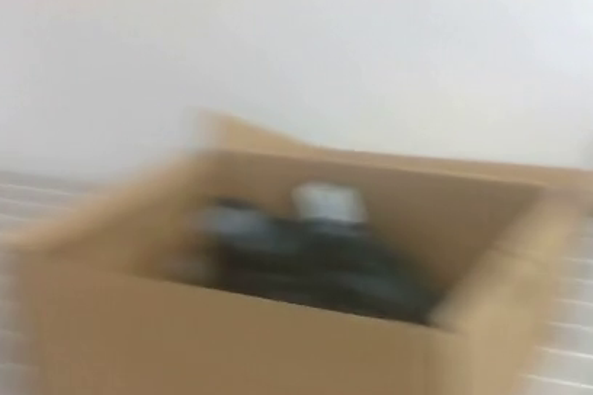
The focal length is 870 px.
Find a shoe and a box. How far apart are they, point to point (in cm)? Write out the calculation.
Shoe: pixel (313, 262), depth ≈ 60.8 cm
Box: pixel (269, 373), depth ≈ 49.5 cm
Difference in the image plane ≈ 6.8 cm
Depth difference = 60.8 − 49.5 = 11.3 cm
Straight-line distance = √(difference in the image plane² + depth difference²) = √(6.8² + 11.3²) = 13.2 cm
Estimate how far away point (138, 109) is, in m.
1.00
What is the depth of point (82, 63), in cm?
100.7
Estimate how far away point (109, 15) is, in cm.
96.4
